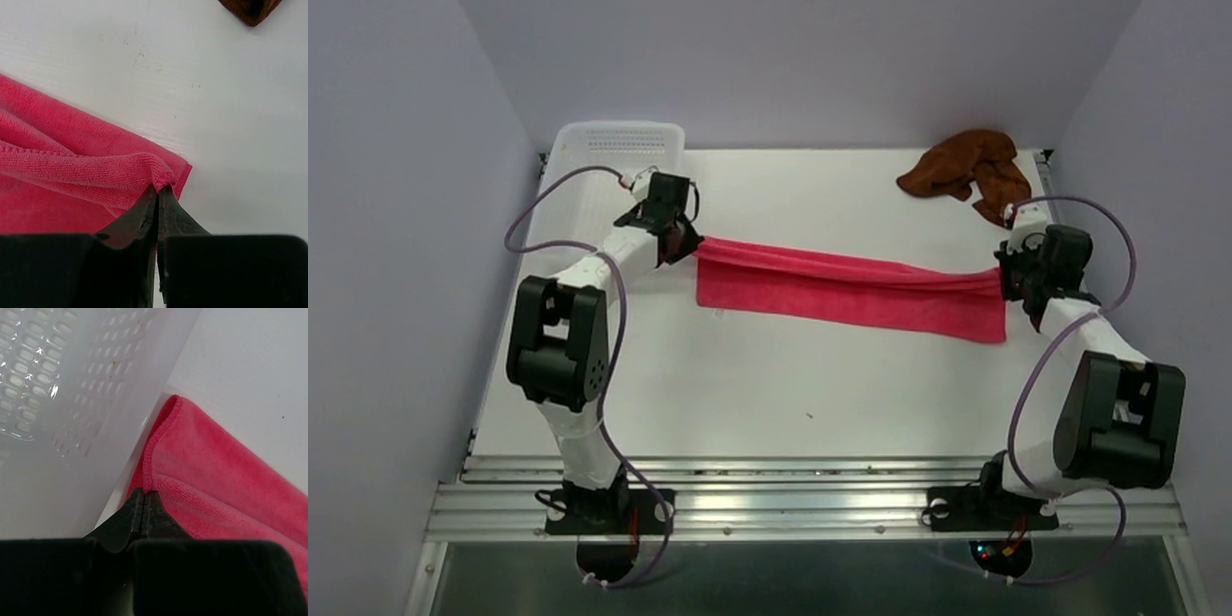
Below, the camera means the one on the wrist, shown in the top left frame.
pixel (61,149) depth value (mm): 194
further back: the rust-brown cloth towel near (251,10) or pixel (136,187): rust-brown cloth towel near (251,10)
nearest to cam (pixel (154,49)|pixel (129,214)): pixel (129,214)
viewer distance to pixel (177,10) (mm): 242
pixel (255,37) z-depth (mm): 251
